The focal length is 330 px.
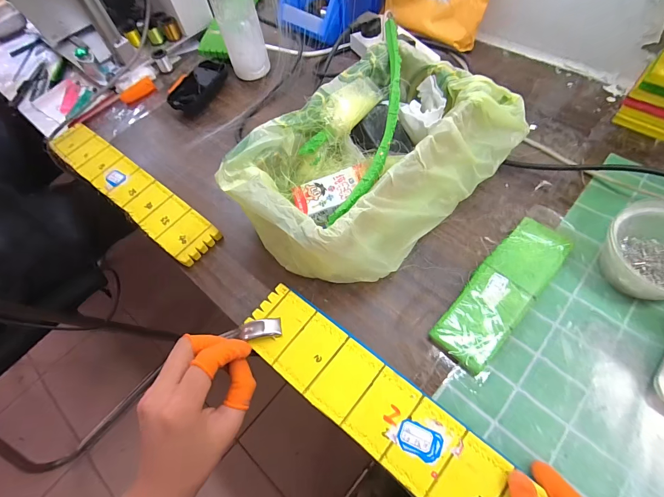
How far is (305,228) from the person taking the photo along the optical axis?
0.964 ft

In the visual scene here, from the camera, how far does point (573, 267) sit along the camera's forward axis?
0.353 meters

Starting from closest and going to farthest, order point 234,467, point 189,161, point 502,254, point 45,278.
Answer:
1. point 502,254
2. point 189,161
3. point 45,278
4. point 234,467

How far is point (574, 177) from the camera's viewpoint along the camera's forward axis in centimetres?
40.6

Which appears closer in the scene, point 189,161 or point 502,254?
point 502,254

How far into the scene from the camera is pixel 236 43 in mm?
511

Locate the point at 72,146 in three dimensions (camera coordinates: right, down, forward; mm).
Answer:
(-391, -153, 502)

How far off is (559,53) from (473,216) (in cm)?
33.1

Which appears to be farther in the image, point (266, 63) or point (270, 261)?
point (266, 63)

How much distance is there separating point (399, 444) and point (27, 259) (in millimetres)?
683

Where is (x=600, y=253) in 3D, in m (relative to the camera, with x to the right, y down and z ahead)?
(0.285, 0.006, 0.354)

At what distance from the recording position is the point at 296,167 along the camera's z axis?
36.2 cm

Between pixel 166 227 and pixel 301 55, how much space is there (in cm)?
36.5

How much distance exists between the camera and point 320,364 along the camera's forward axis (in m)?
0.306

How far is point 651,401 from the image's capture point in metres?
0.284

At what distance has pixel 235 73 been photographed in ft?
1.858

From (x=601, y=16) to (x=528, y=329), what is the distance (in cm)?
44.9

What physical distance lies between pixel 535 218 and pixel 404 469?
29.9 cm

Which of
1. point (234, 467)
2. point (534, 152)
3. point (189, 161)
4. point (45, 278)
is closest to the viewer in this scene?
point (534, 152)

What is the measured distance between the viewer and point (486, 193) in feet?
1.355

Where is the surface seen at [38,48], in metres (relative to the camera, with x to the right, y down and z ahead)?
(-0.581, -0.395, 0.660)
